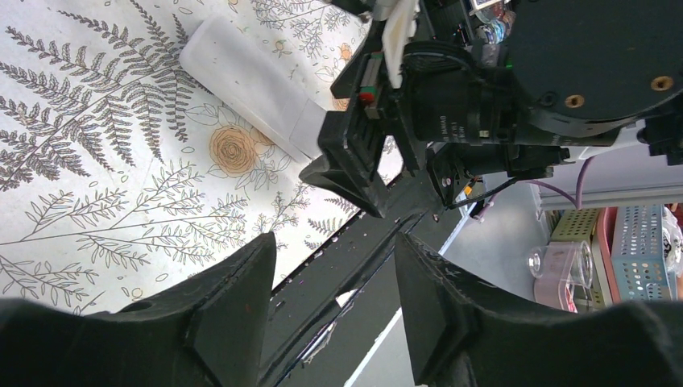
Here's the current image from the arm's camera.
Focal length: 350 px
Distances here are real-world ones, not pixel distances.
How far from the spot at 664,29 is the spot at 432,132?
0.116 metres.
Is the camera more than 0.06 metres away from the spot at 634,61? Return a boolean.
True
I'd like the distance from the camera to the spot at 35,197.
0.188 metres.
